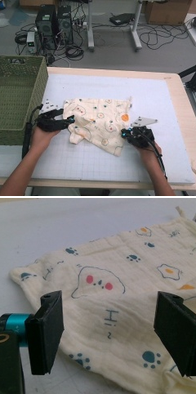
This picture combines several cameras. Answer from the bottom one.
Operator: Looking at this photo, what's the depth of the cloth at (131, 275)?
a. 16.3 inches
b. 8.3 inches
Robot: b. 8.3 inches
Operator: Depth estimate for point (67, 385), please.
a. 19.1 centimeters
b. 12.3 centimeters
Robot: b. 12.3 centimeters
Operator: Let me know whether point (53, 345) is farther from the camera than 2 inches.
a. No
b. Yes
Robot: b. Yes
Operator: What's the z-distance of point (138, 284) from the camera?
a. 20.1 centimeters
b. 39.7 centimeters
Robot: a. 20.1 centimeters
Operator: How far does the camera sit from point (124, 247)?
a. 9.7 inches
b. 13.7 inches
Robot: a. 9.7 inches
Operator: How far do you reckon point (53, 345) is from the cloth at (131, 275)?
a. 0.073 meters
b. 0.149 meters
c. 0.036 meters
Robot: b. 0.149 meters
